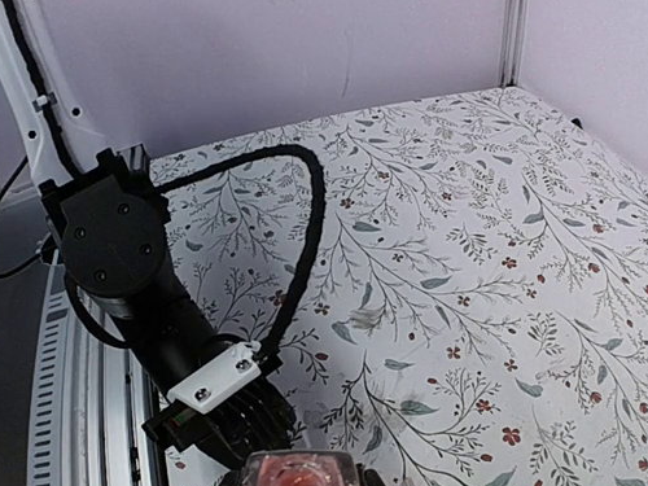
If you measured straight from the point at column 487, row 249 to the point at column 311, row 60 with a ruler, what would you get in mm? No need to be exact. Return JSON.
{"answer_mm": 448}
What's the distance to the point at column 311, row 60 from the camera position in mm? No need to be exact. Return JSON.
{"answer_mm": 713}
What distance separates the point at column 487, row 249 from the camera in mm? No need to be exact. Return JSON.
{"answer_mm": 469}
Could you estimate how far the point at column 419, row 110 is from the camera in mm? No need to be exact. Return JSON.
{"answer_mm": 715}
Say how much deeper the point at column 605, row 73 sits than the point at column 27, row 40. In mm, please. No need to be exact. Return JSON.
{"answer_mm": 371}
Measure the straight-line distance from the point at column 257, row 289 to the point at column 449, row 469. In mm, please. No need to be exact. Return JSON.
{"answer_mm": 257}
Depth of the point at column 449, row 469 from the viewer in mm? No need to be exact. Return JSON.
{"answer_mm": 301}
